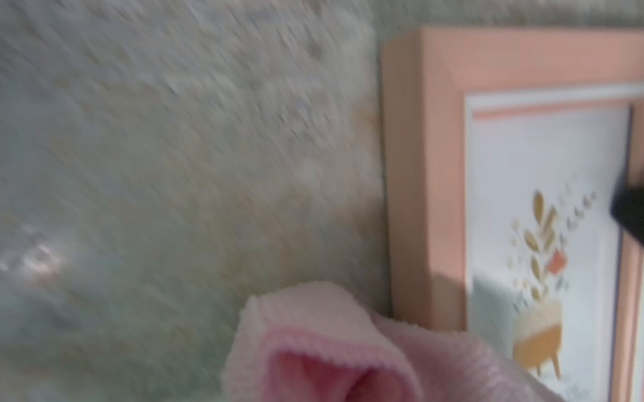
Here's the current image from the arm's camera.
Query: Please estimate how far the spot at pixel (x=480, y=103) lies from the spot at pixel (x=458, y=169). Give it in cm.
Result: 2.2 cm
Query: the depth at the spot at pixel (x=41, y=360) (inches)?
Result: 3.2 in
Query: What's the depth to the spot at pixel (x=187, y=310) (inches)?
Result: 3.6 in
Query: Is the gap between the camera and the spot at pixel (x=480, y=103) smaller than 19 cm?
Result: yes
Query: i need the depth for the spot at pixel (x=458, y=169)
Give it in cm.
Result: 9.5 cm
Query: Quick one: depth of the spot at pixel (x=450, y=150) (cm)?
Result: 9.3 cm
